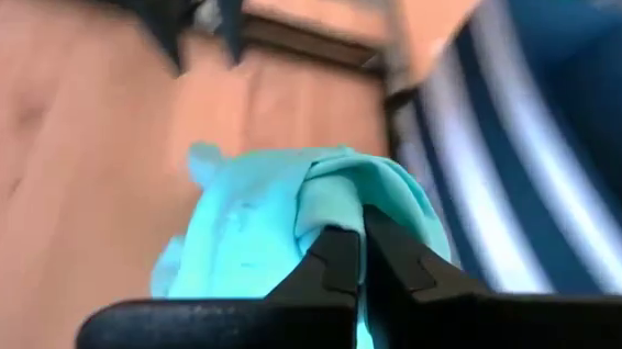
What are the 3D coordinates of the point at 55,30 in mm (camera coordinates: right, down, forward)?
(-348, -197, 488)

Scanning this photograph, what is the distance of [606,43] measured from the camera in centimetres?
51.6

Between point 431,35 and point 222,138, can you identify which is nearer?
point 222,138

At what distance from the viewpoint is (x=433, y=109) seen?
0.524m

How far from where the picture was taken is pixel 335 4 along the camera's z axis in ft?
2.373

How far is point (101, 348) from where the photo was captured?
36 mm

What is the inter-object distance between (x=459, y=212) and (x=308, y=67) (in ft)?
1.136

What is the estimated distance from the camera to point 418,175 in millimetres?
569

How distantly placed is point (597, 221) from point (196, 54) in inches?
21.42

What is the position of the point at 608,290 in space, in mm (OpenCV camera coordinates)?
(265, 103, 311)

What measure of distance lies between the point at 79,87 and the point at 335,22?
18.06 inches

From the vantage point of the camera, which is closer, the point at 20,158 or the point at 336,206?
the point at 336,206

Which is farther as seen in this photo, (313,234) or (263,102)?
(263,102)

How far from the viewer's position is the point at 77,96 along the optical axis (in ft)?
1.509

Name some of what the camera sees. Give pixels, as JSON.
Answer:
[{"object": "teal garment", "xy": [297, 218]}]

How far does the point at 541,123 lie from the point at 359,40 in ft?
1.435

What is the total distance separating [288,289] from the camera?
61mm

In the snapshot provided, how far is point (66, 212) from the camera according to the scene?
1.308 feet
